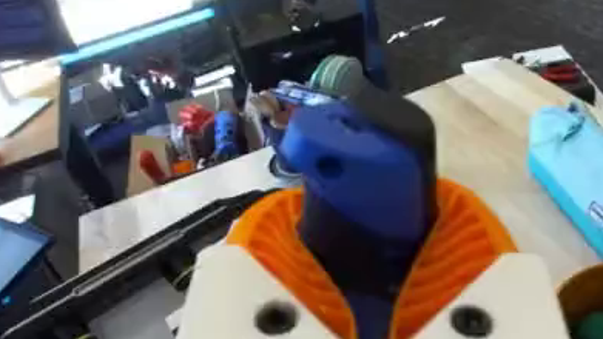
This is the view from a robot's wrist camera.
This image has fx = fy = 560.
**Question:** Distance of pixel (515, 77) relative to pixel (40, 107) in centimetres?
**Answer:** 148

**Question:** Estimate how far from the lens pixel (515, 77) is. Measure in centimetres.
**Answer:** 108

**Question:** I want to know how far pixel (324, 40) is from the camera. Measure in centimetres.
**Answer:** 350

**Question:** quick check: pixel (347, 39) or pixel (40, 107) closer to cam?
**Answer:** pixel (40, 107)

**Question:** Could you estimate how far pixel (192, 122) is from the camera in centimetres?
**Answer:** 158

**Question:** the camera and pixel (326, 28) more than 200cm apart?
**Answer:** Yes

**Question:** How much distance separates the camera from pixel (466, 102) in centimetres?
**Answer:** 104

